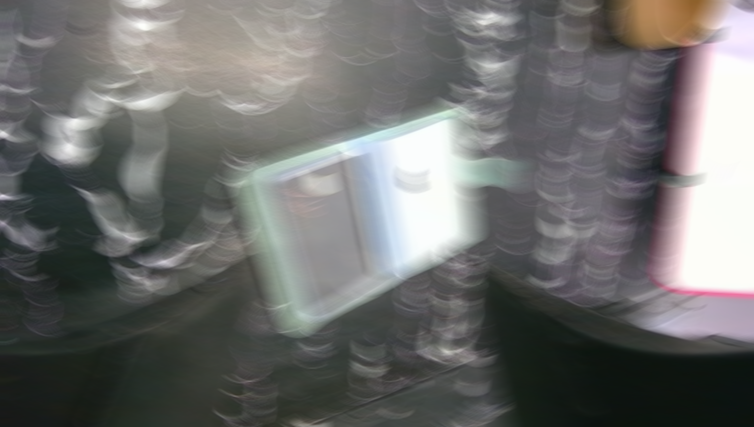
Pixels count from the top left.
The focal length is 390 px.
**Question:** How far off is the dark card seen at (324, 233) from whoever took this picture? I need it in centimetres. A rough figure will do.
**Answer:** About 22 cm.

